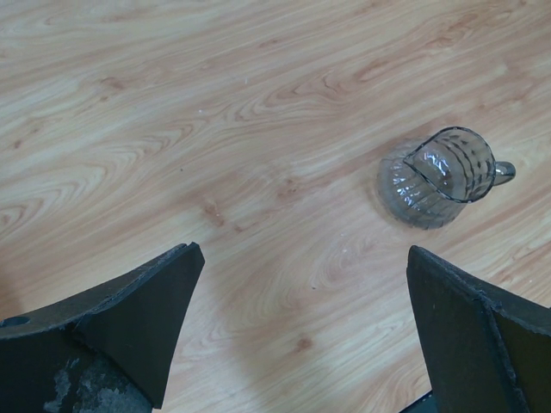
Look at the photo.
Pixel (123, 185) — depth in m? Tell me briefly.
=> Measured from the camera, pixel (123, 185) is 0.403 m away.
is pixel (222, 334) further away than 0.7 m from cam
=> no
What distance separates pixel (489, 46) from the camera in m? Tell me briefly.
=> The picture puts pixel (489, 46) at a depth of 0.482 m.
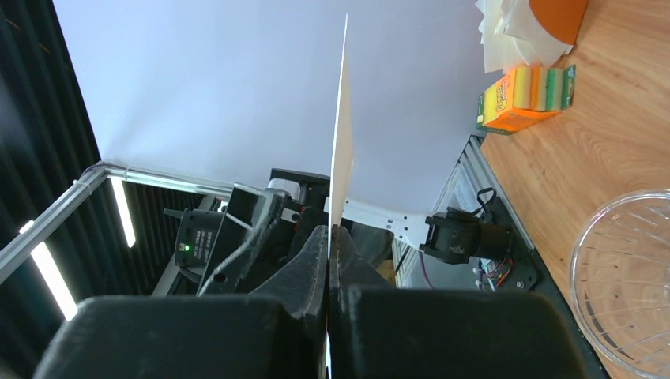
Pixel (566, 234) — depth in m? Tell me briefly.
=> Measured from the camera, pixel (566, 234) is 0.468 m away.
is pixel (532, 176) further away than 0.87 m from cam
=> no
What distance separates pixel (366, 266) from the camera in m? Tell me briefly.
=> The picture puts pixel (366, 266) at a depth of 0.092 m.
